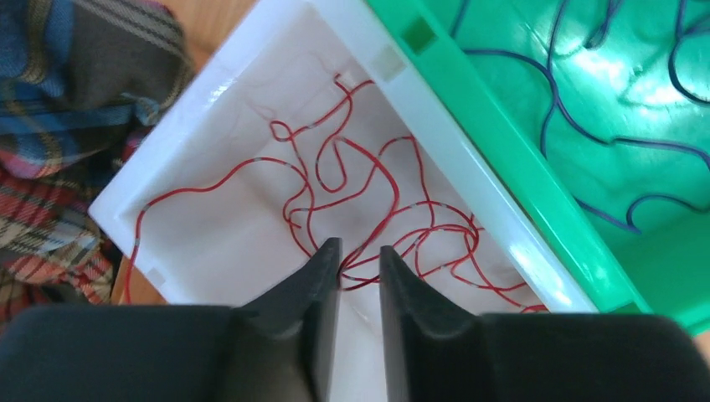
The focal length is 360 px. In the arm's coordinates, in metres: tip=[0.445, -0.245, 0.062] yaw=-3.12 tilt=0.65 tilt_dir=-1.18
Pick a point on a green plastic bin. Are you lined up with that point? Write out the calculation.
Green plastic bin: pixel (637, 264)
Spot straight below the gripper: (380, 222)
Error right in the image ≈ 0.110 m
Error up in the image ≈ -0.003 m
Image right, in the arm's axes = (cos(yaw), sin(yaw)) = (cos(-3.12), sin(-3.12)) = (-1.000, -0.022)
Image up, in the arm's axes = (-sin(yaw), cos(yaw)) = (0.022, -1.000)
Move = error right × image right + error up × image up = 0.110 × (-1.000, -0.022) + (-0.003) × (0.022, -1.000) = (-0.110, 0.001) m
Goal = tip + move = (0.445, -0.245) + (-0.110, 0.001) = (0.335, -0.244) m
Distance to move = √((-0.110)² + 0.001²) = 0.110 m
Lined up (within 0.02 m)? 0.110 ≥ 0.02, so no
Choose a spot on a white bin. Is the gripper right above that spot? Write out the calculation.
White bin: pixel (306, 46)
Spot straight below the gripper: (380, 222)
Error right in the image ≈ -0.010 m
Error up in the image ≈ 0.074 m
Image right, in the arm's axes = (cos(yaw), sin(yaw)) = (cos(-3.12), sin(-3.12)) = (-1.000, -0.022)
Image up, in the arm's axes = (-sin(yaw), cos(yaw)) = (0.022, -1.000)
Move = error right × image right + error up × image up = -0.010 × (-1.000, -0.022) + 0.074 × (0.022, -1.000) = (0.012, -0.074) m
Goal = tip + move = (0.445, -0.245) + (0.012, -0.074) = (0.457, -0.319) m
Distance to move = √(0.012² + (-0.074)²) = 0.075 m
Lined up (within 0.02 m)? 0.075 ≥ 0.02, so no
